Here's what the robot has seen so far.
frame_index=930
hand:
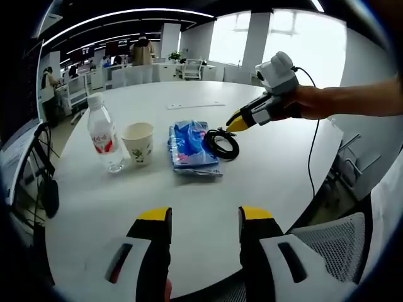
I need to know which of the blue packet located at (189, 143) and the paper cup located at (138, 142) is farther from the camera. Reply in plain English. As for the blue packet located at (189, 143) and the paper cup located at (138, 142), the farther away is the blue packet.
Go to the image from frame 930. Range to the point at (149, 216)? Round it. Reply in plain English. The z-distance from the camera to the point at (149, 216) is 9 centimetres.
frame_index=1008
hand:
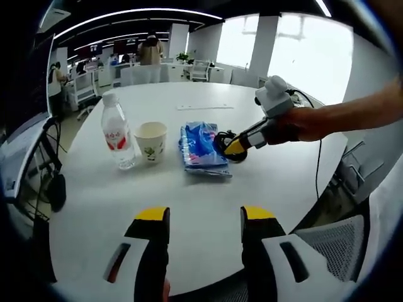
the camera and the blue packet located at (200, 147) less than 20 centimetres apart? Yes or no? No
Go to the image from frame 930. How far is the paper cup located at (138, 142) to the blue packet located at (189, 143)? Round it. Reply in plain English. The actual distance between the paper cup located at (138, 142) and the blue packet located at (189, 143) is close to 12 centimetres.
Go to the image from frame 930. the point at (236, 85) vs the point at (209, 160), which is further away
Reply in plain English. Depth comparison of the point at (236, 85) and the point at (209, 160): the farther is the point at (236, 85).
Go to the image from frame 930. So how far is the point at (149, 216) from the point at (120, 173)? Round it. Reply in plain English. The actual distance between the point at (149, 216) and the point at (120, 173) is close to 22 centimetres.
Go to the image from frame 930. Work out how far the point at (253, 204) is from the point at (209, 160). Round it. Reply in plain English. The point at (253, 204) and the point at (209, 160) sit about 13 centimetres from each other.
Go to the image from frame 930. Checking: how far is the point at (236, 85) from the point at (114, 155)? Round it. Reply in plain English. The point at (236, 85) and the point at (114, 155) sit about 124 centimetres from each other.
